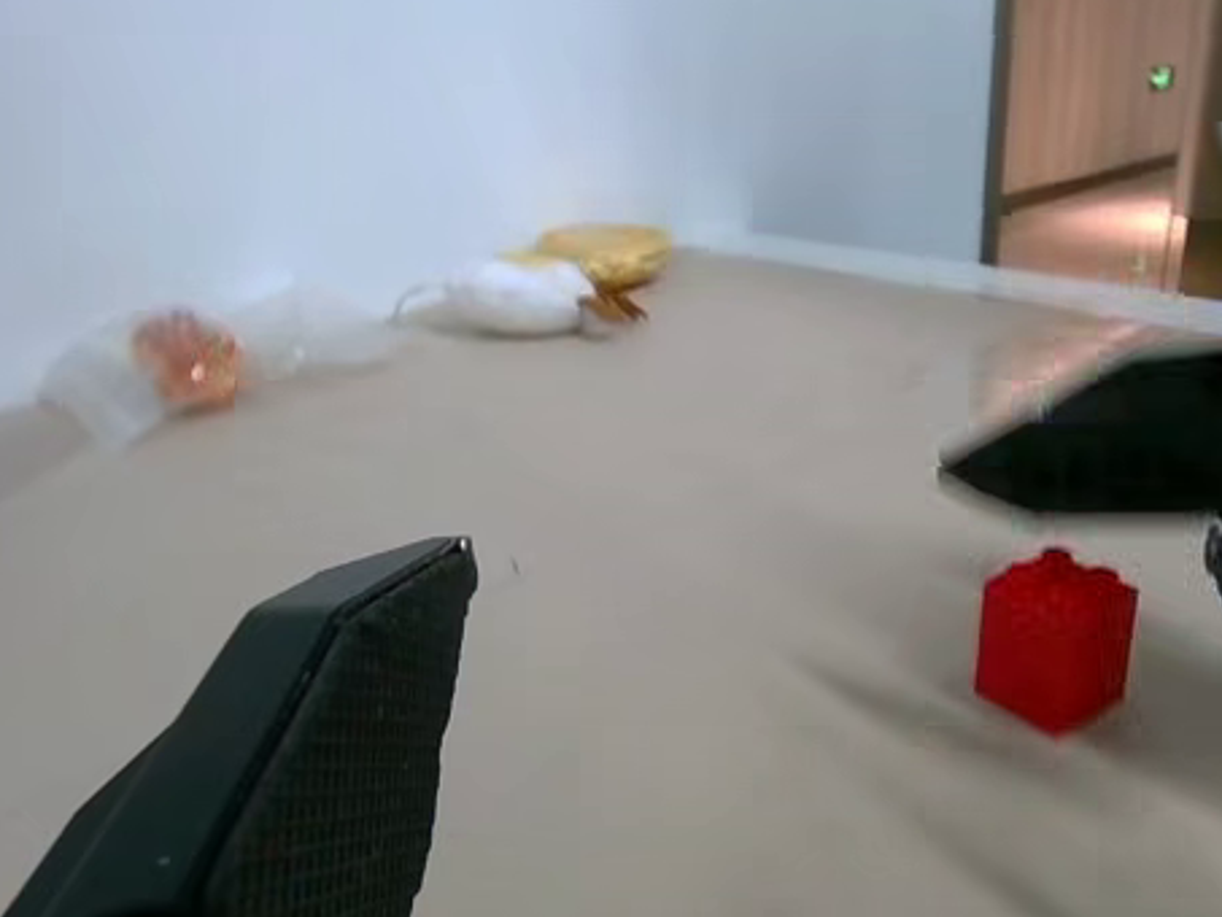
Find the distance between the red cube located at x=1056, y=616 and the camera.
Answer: Looks like 27.5 cm.
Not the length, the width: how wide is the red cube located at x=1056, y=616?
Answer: Looks like 4.1 cm.
